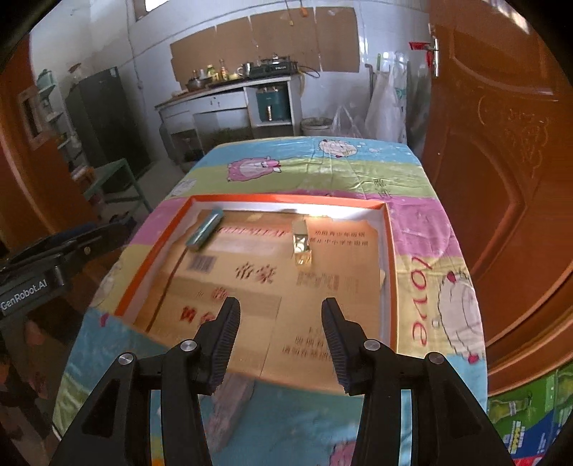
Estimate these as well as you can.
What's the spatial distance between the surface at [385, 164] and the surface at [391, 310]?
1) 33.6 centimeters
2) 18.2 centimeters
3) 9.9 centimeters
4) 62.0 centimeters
1
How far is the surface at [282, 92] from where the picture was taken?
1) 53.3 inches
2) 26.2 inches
1
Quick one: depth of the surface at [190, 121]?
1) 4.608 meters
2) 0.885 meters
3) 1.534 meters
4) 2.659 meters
3
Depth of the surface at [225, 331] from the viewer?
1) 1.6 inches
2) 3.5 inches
2
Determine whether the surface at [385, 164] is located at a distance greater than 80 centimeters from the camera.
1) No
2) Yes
1
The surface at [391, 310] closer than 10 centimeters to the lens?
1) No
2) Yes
1
